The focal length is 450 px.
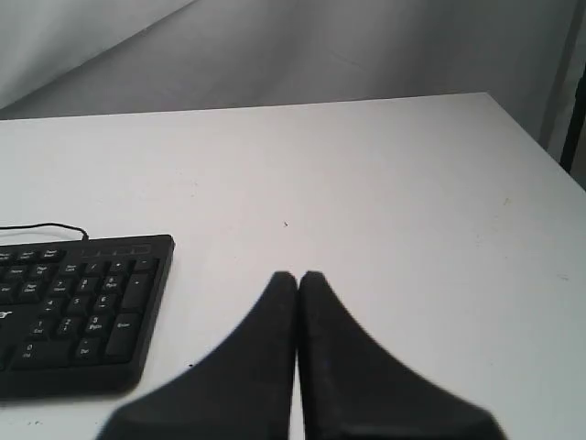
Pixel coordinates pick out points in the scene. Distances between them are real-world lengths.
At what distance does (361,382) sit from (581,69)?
1.03 m

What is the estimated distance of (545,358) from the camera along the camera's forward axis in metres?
0.30

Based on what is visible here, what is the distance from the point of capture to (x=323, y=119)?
2.057ft

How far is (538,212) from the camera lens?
43.1 centimetres

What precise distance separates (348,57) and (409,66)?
0.12 metres

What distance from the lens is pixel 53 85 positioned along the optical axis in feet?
2.86

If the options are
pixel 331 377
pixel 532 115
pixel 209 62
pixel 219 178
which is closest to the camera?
pixel 331 377

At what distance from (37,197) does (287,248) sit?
0.29 m

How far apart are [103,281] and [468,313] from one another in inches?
10.96

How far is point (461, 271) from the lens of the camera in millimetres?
370

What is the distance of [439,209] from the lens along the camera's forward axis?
0.44 metres

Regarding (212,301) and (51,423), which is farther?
(212,301)

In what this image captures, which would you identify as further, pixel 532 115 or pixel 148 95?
pixel 532 115

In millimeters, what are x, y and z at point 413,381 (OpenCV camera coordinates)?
(18, 26, 67)

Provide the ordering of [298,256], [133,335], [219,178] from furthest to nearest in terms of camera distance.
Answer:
[219,178]
[298,256]
[133,335]

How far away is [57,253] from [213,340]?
0.16 metres

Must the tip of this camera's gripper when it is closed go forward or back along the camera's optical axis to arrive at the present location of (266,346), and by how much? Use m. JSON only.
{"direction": "back", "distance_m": 0.043}

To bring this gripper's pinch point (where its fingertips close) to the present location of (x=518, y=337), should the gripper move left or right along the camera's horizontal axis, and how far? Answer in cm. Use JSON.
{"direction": "right", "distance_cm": 15.5}

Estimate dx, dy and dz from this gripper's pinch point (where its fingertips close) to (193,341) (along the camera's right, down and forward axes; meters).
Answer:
(-0.072, 0.066, 0.206)

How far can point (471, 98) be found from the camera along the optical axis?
0.66 m

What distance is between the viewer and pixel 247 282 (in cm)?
37.2

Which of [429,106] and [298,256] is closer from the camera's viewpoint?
[298,256]

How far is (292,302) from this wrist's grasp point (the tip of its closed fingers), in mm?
25

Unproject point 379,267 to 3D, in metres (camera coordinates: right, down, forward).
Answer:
(0.074, 0.054, 0.380)

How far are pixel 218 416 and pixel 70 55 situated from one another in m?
0.93

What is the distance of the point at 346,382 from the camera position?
0.07m

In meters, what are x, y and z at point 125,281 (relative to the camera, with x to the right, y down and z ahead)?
(-0.130, 0.062, 0.356)
